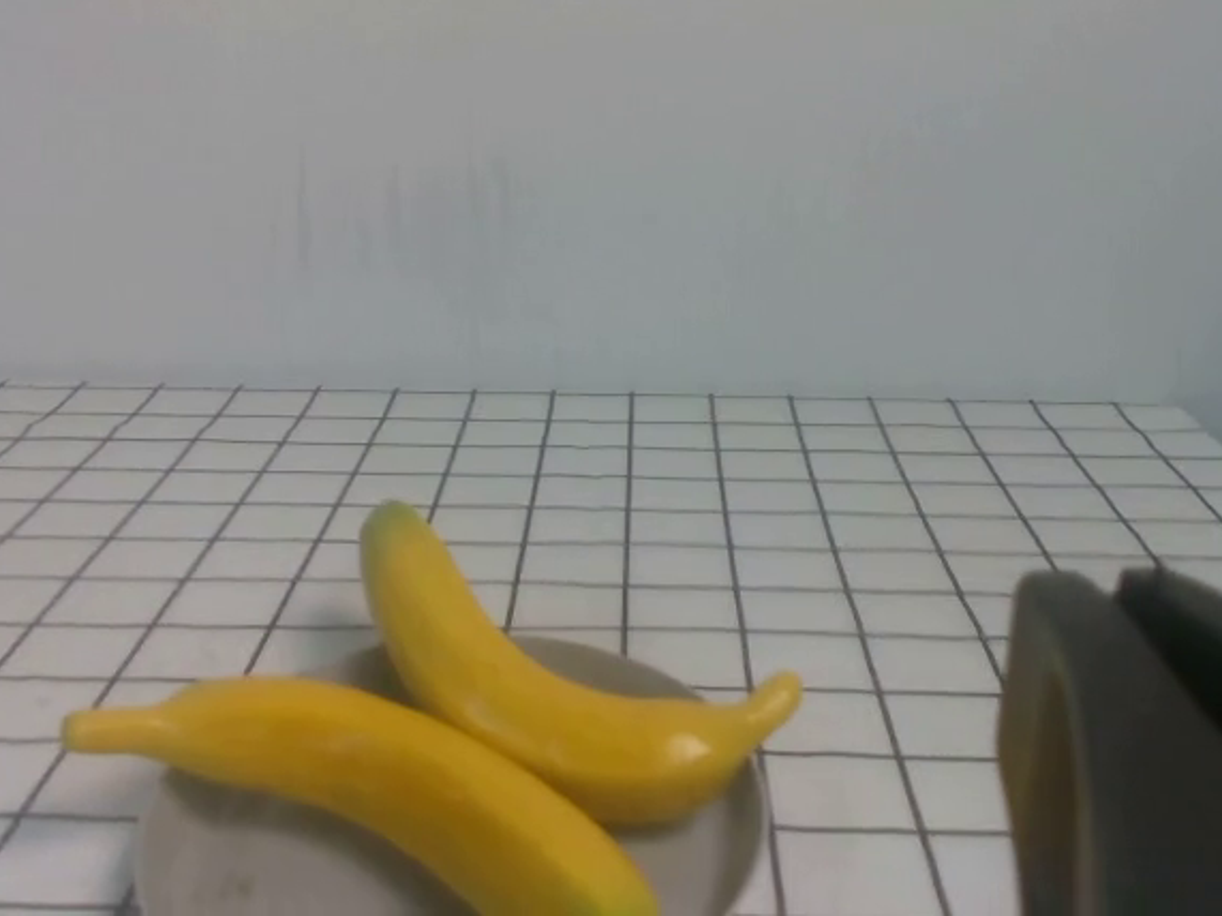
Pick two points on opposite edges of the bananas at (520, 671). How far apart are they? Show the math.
Real size ≈ 14.2 cm
Edge pixels: (370, 606), (741, 766)
Apparent size = √((741 − 370)² + (766 − 606)²) = 404 px
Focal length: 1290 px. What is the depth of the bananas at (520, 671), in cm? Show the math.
Depth = focal length × real size / apparent size = 1290 × 14.2 / 404 = 45.3 cm
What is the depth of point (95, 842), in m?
0.411
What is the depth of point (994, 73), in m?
0.699
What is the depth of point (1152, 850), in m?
0.073
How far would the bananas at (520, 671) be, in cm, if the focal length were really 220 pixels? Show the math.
Depth = focal length × real size / apparent size = 220 × 14.2 / 404 = 7.7 cm
